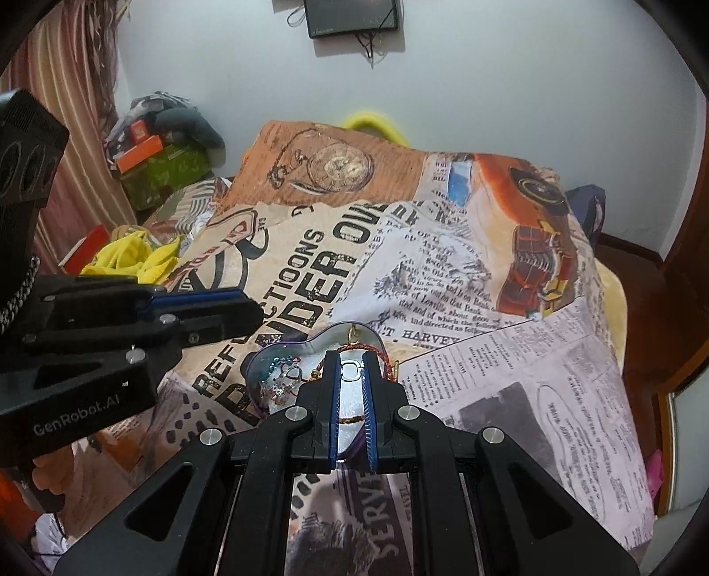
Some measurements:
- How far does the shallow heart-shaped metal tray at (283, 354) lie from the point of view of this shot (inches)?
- Roughly 7.8 inches.
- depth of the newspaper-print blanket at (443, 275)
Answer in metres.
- Depth: 0.261 metres.
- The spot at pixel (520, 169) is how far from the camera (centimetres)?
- 47.9 centimetres from the camera.
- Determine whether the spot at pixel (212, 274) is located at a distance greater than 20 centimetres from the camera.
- yes
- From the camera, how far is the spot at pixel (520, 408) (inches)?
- About 6.1 inches.
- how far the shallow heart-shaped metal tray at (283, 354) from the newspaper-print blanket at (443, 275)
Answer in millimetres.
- That's roughly 169 millimetres.
